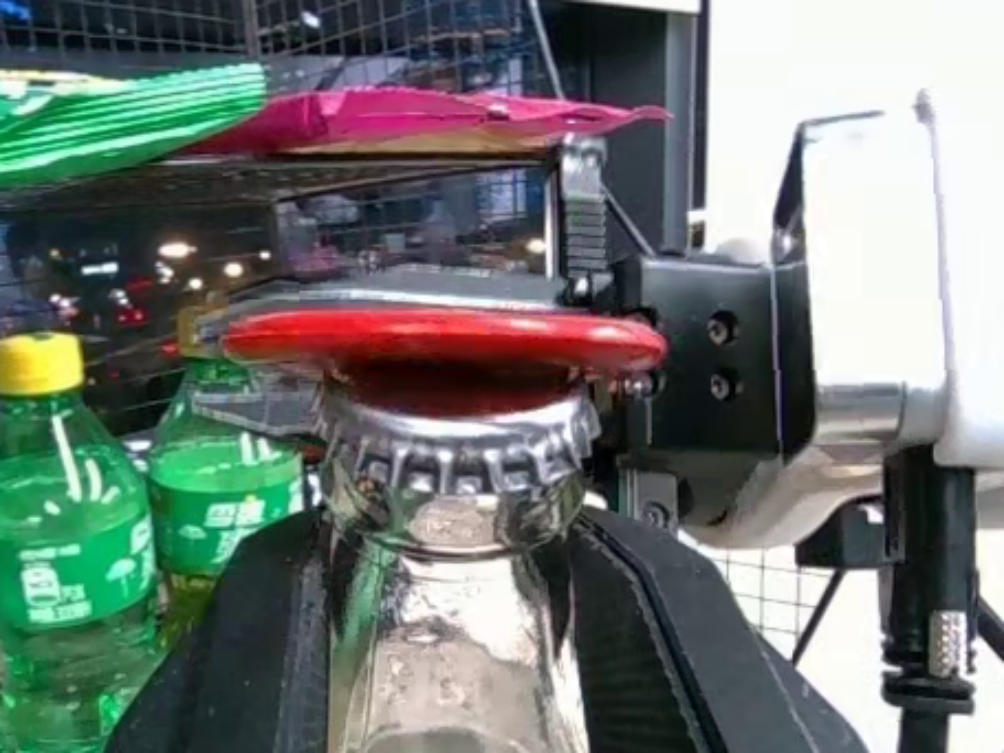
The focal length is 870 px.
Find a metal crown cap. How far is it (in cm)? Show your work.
Location: (533, 448)
Opposite edges: (322, 437), (590, 441)
Size in the image = sqrt((590 - 322)**2 + (441 - 437)**2) = 268 px
Real size ~ 2.7 cm
Depth = focal length * real size / size in the image = 870 * 2.7 / 268 = 8.8 cm
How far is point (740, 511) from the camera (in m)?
0.168
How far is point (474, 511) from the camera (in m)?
0.085
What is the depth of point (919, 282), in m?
0.112
